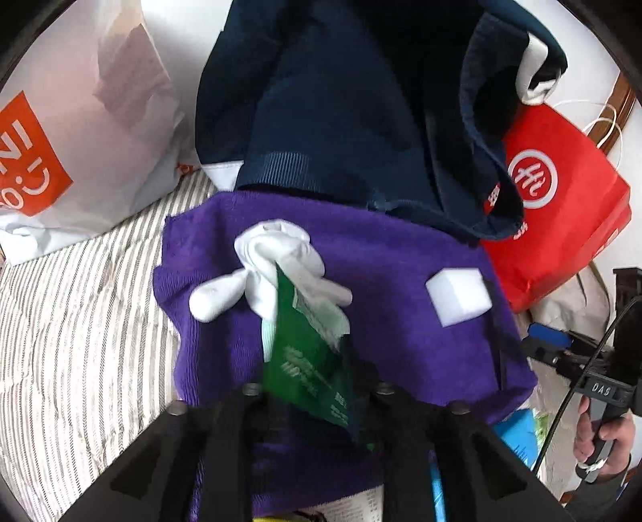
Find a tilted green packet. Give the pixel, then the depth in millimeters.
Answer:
(309, 361), 105 millimeters

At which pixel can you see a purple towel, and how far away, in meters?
(393, 281), 0.224 meters

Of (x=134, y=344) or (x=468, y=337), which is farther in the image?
(x=468, y=337)

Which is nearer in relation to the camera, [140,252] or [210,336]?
[210,336]

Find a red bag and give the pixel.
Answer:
[562,193]

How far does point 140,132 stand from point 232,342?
167mm

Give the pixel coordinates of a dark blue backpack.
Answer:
[361, 105]

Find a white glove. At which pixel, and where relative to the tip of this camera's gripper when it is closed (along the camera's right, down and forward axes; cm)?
(292, 251), offset (-1.5, -5.2, 1.9)

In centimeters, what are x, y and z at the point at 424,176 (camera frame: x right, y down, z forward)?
(12.5, -12.0, 24.9)

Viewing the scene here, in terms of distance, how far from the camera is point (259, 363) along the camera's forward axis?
0.486 ft

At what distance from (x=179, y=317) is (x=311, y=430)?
0.104 meters

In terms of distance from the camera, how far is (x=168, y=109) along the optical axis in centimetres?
14.4

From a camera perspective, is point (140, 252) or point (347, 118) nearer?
point (140, 252)

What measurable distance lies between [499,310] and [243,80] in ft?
1.191

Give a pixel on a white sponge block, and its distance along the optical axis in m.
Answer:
(460, 295), 0.206 m

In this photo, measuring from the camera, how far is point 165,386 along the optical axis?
124mm

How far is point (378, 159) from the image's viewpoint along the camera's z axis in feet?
0.759

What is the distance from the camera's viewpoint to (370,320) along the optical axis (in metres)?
0.194

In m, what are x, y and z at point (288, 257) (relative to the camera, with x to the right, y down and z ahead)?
(-0.017, -0.013, 0.147)

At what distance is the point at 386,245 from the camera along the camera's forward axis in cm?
23.3

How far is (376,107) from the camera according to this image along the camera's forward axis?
0.201 meters

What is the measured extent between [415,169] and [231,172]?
198 millimetres

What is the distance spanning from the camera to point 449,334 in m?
0.217
